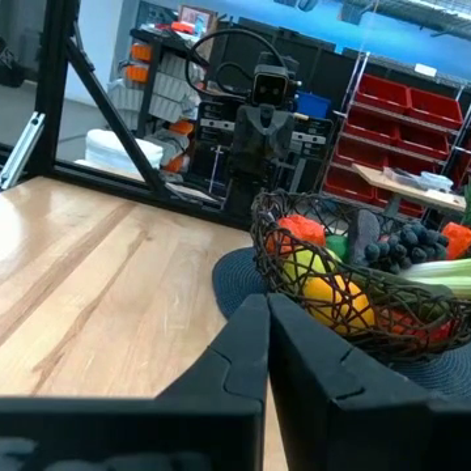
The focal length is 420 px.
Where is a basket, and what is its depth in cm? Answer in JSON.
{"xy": [399, 318], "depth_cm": 38.8}
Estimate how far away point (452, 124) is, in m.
3.61
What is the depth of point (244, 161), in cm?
71.8
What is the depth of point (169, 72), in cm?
248.6
